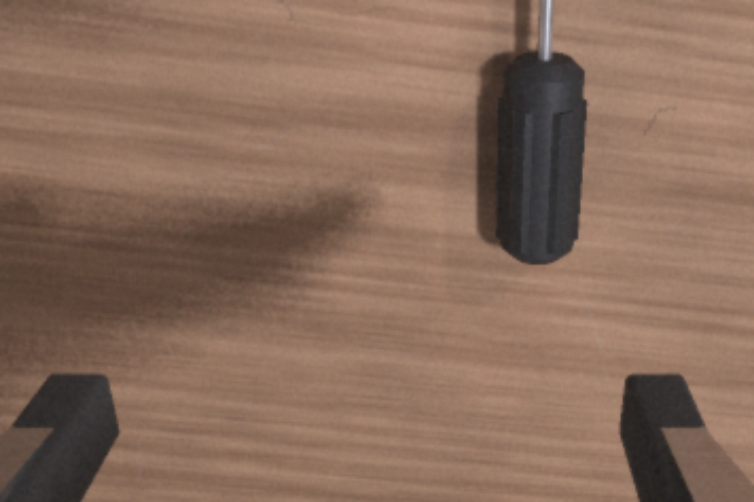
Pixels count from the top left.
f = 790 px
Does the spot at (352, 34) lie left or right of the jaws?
left

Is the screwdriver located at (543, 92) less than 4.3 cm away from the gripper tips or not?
no

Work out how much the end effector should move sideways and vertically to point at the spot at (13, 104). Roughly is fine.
left 9 cm / up 1 cm

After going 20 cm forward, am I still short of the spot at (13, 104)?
no

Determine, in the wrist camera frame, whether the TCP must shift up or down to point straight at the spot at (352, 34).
up

